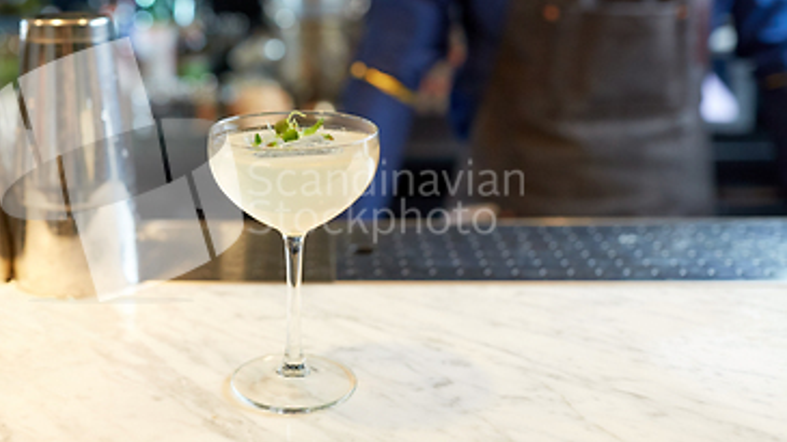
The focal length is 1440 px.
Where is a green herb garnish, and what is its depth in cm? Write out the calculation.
Location: (292, 130)
Edge pixels: (255, 139), (322, 123)
Size in pixels = √((322 − 255)² + (139 − 123)²) = 69 px
Actual size ≈ 4.0 cm
Depth = focal length × actual size / size in pixels = 1440 × 4.0 / 69 = 83.5 cm
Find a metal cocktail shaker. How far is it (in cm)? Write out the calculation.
Location: (74, 162)
Edge pixels: (70, 14), (78, 296)
Size in pixels = √((78 − 70)² + (296 − 14)²) = 282 px
Actual size ≈ 19.1 cm
Depth = focal length × actual size / size in pixels = 1440 × 19.1 / 282 = 97.5 cm
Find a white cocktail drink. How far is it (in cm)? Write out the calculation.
Location: (294, 205)
Edge pixels: (292, 410), (294, 113)
Size in pixels = √((294 − 292)² + (410 − 113)²) = 297 px
Actual size ≈ 17.3 cm
Depth = focal length × actual size / size in pixels = 1440 × 17.3 / 297 = 83.9 cm
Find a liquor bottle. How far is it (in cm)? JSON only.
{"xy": [154, 22], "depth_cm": 231.6}
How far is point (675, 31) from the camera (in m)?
1.49
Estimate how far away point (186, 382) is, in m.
0.87
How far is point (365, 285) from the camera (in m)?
1.01
